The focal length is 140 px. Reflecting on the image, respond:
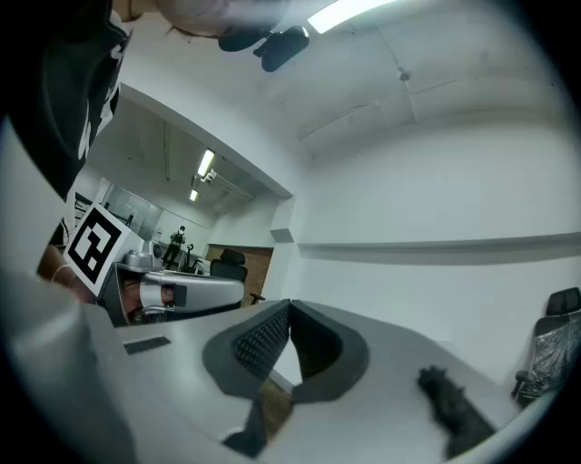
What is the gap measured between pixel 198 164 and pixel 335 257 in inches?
167.38

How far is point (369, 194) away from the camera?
1300 millimetres

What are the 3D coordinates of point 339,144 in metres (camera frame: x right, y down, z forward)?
(0.748, -1.388, 1.921)

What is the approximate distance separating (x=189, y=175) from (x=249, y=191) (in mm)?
2494

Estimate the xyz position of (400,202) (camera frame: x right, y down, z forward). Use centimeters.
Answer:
(98.8, -26.0, 104.7)

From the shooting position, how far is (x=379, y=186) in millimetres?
1247

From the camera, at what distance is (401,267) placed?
0.972 m

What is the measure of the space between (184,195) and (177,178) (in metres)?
0.826

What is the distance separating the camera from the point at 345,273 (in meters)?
1.315

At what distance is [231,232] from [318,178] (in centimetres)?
299.1

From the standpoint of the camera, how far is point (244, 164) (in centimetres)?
152.3

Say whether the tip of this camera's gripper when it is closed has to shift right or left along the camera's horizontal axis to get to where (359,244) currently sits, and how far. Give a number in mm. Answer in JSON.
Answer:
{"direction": "right", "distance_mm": 649}

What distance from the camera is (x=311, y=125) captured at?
1.840 metres

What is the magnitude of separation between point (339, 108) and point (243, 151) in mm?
1440

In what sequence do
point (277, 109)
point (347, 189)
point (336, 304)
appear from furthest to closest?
point (277, 109) > point (347, 189) > point (336, 304)

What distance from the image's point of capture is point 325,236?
4.866 ft

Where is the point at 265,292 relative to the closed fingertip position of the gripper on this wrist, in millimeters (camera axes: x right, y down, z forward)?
(-350, 766, 1615)

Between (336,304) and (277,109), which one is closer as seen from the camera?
(336,304)

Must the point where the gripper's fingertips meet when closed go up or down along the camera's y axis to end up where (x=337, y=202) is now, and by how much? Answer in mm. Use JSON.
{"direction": "up", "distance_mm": 389}

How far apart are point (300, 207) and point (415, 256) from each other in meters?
1.415

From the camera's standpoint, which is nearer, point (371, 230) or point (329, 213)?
point (371, 230)

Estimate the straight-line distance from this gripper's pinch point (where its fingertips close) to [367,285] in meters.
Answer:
1.304

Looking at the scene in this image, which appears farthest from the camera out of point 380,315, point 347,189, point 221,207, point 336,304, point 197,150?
point 221,207

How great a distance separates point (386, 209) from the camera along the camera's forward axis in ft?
3.689

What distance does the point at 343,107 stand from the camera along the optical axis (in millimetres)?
1437

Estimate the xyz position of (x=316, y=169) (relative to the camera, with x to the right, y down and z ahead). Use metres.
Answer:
(0.389, -0.990, 2.090)
